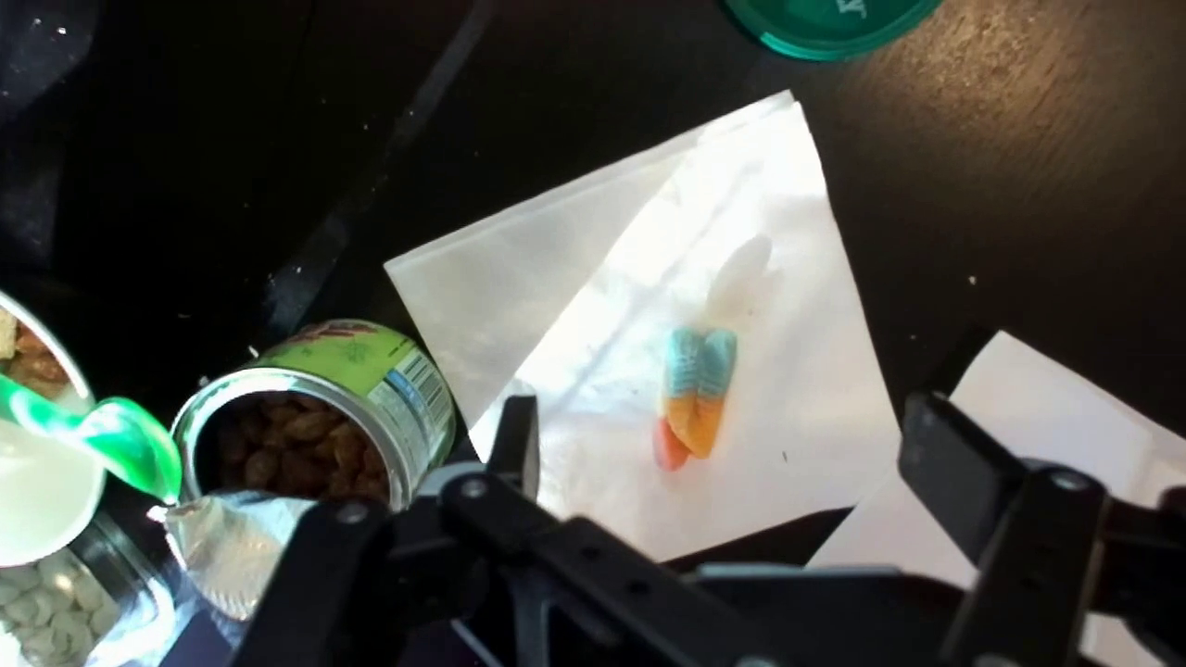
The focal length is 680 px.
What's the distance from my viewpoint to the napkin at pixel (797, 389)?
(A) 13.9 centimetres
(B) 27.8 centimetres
(B)
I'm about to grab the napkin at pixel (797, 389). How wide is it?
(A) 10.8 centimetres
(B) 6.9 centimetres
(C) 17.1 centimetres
(C)
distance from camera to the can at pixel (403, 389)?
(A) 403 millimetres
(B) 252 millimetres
(B)
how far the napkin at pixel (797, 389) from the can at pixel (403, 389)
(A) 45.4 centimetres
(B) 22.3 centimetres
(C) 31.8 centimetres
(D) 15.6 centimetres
(D)
